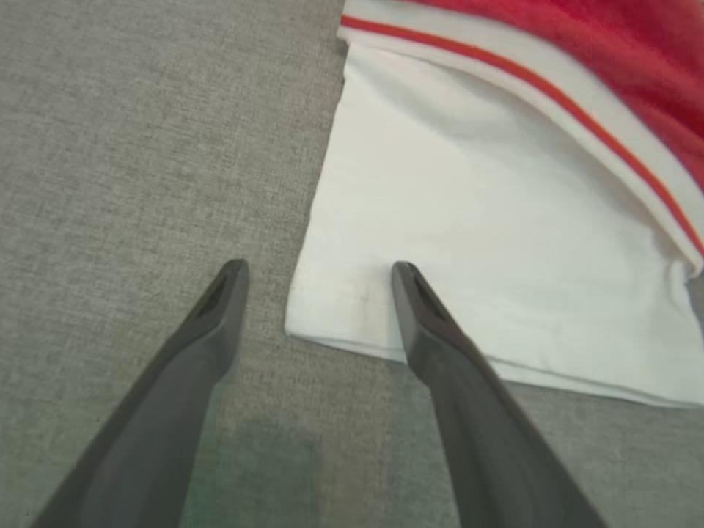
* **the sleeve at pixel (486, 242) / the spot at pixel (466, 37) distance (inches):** 2.7
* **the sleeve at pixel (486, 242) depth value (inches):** 4.8
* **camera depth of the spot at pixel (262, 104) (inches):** 4.6
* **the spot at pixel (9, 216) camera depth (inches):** 3.3
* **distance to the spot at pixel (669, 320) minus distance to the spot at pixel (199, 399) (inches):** 2.2
